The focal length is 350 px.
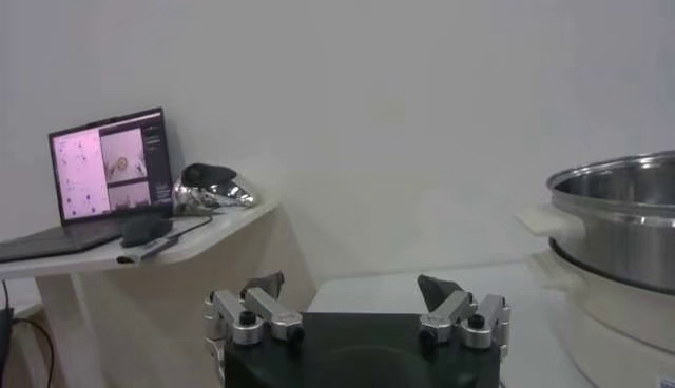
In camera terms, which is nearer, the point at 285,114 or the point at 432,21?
the point at 432,21

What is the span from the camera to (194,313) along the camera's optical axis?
2.996 ft

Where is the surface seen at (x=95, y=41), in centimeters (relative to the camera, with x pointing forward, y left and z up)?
(84.5, 60.0, 37.9)

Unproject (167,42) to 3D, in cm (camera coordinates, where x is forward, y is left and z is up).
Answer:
(80.7, 40.4, 35.9)

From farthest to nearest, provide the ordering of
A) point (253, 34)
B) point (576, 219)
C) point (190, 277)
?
point (190, 277), point (253, 34), point (576, 219)

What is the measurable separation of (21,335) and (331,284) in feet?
2.85

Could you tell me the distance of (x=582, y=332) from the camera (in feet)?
1.24

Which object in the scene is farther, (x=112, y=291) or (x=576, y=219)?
(x=112, y=291)

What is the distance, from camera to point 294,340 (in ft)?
0.51

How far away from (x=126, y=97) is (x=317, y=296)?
0.68 m

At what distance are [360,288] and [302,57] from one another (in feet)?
1.68

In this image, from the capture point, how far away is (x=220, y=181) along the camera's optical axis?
0.75 m

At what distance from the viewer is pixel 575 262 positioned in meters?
0.35

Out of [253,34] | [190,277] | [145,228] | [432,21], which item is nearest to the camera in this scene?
[145,228]

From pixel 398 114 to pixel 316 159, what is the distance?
7.95 inches

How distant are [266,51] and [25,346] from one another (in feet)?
3.35

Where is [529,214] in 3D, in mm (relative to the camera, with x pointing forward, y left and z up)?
(389, -215, -21)

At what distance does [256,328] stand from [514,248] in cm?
69.7

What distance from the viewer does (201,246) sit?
0.51 meters

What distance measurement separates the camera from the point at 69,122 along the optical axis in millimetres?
900

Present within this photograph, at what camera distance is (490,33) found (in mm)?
664

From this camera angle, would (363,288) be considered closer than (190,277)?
Yes

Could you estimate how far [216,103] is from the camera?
0.81 m
